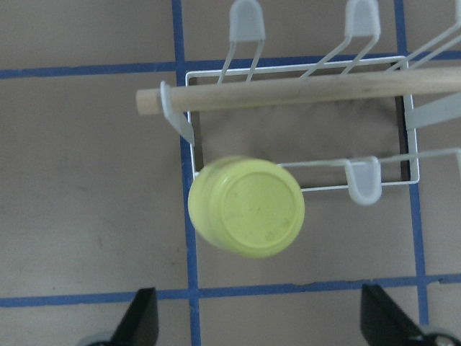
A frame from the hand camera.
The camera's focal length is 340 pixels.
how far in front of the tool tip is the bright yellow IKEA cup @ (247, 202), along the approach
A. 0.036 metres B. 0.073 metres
A.
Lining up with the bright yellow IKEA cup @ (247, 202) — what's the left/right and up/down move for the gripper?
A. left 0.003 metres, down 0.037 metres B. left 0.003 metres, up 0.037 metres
B.
